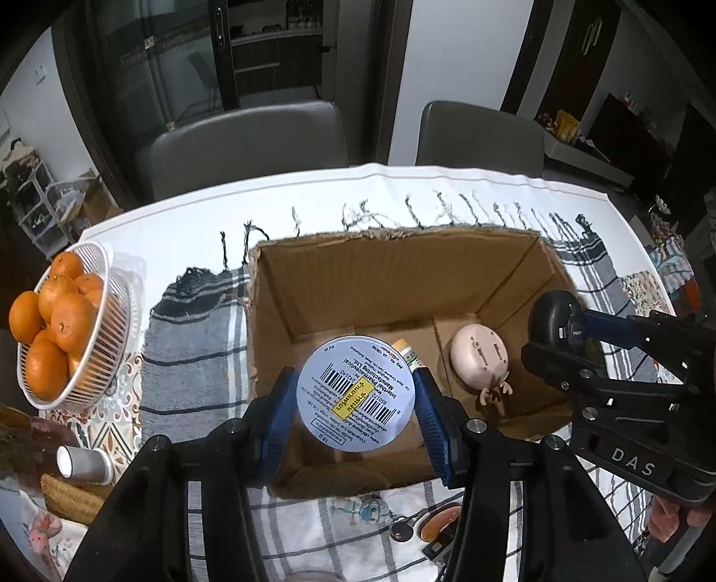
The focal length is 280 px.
### If the image were mirrored left to right before planning, on which side, right or left, would the open cardboard box at pixel (x=501, y=264) appear?
left

### For the part of the open cardboard box at pixel (x=501, y=264) to be kept by the crop, which half of the frame should be trimmed off, left or right?
left

